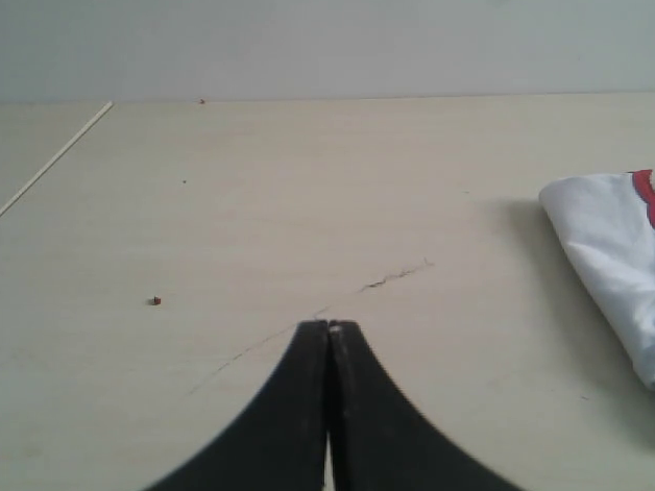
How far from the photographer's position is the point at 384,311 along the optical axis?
361 mm

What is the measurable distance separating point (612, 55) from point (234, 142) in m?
0.453

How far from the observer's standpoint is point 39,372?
1.102ft

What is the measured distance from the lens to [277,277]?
39.4 centimetres

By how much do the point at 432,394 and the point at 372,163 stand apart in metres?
0.278

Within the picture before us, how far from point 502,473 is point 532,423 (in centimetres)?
3.6

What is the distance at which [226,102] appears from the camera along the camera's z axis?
669mm

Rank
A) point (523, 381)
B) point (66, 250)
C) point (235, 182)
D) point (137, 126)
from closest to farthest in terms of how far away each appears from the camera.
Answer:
1. point (523, 381)
2. point (66, 250)
3. point (235, 182)
4. point (137, 126)

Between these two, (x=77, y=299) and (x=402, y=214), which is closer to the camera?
(x=77, y=299)

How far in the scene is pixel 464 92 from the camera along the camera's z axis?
64.2cm

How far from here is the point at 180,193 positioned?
1.632 ft

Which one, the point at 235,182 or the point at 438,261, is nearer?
the point at 438,261

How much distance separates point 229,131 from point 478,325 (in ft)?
1.252

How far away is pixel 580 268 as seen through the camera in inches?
14.31

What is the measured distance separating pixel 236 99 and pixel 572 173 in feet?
1.359

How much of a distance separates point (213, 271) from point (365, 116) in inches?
12.12

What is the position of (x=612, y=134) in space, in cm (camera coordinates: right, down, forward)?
(30.0, -11.7, 54.1)

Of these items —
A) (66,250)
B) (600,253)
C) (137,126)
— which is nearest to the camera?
(600,253)

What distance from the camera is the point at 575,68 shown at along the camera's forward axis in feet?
2.009

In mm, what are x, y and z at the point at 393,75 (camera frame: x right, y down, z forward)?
(83, -212, 632)

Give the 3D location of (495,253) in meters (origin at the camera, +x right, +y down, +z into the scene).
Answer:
(0.131, 0.006, 0.401)

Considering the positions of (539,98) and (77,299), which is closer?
(77,299)

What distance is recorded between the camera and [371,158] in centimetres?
53.3
